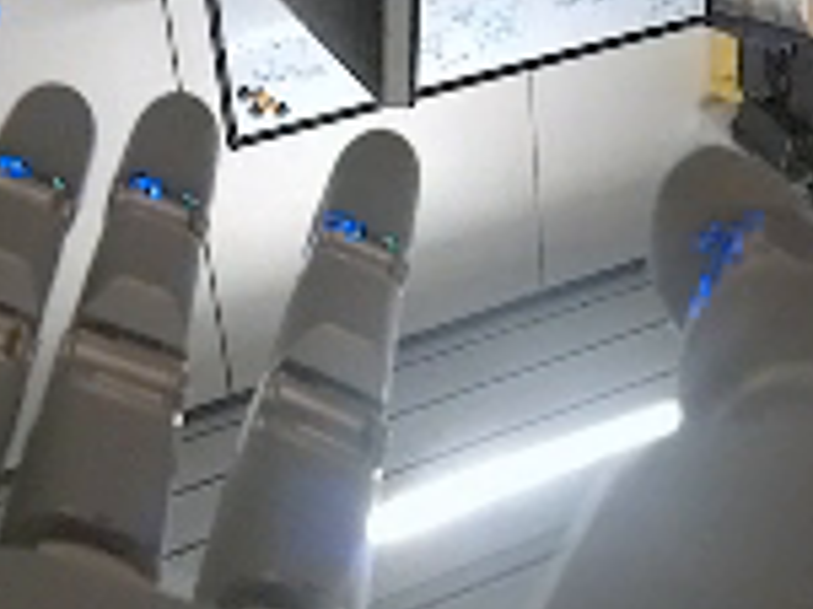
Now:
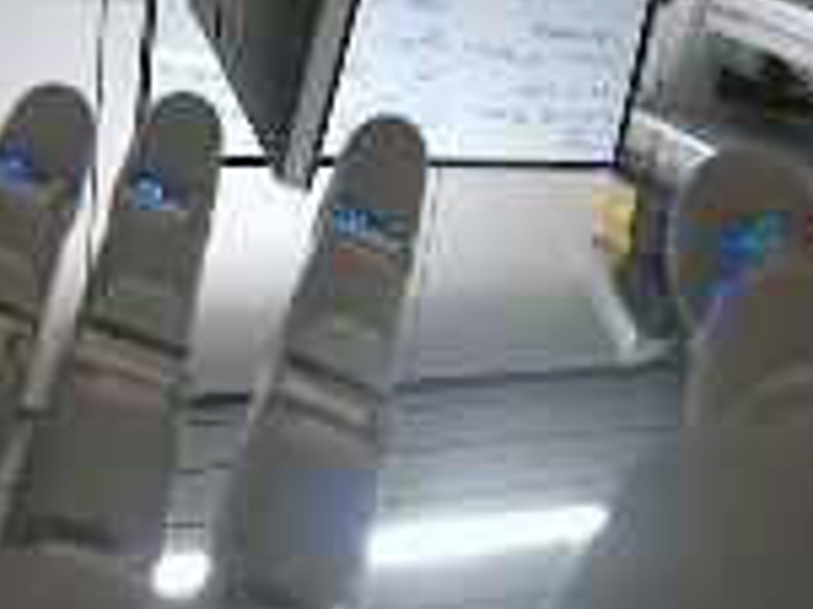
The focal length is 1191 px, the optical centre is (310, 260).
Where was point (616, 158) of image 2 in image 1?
[708, 10]
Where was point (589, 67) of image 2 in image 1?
out of view
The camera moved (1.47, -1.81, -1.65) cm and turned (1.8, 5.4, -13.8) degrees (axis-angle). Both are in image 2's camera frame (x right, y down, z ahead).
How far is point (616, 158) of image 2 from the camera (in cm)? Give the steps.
Match in image 1: (708, 10)
Lens distortion: small, but non-square pixels can throw off triangulation
Depth by eye: about 291.6 cm
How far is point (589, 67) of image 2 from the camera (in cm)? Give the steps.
Match in image 1: out of view, so can't triangulate
Depth by eye: about 277.1 cm
